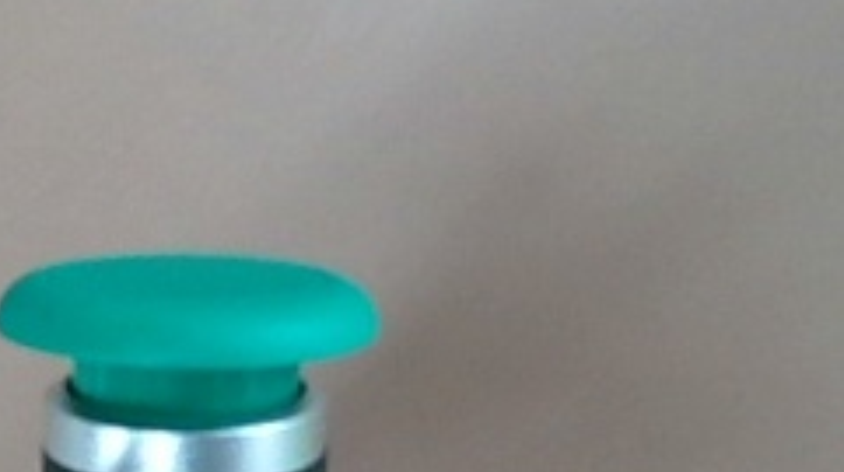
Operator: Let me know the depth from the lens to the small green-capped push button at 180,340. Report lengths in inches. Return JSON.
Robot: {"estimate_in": 5.1}
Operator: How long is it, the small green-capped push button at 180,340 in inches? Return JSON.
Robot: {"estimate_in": 1.4}
